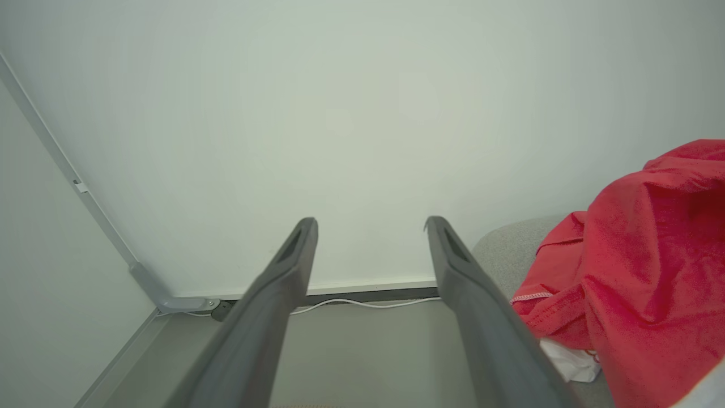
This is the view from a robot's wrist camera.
### Okay, how far behind pixel column 604, row 74 does pixel column 327, row 253 sit? Reply in plain English.
Behind pixel column 604, row 74, at a greater camera distance, sits pixel column 327, row 253, by 241 mm.

### From this vantage point, how far off is pixel column 617, row 190? Reply in plain English.
Pixel column 617, row 190 sits 180 mm from the camera.

### What's the distance from my viewpoint to pixel column 171, row 265? Reply in plain English.
Pixel column 171, row 265 appears at a camera distance of 745 mm.

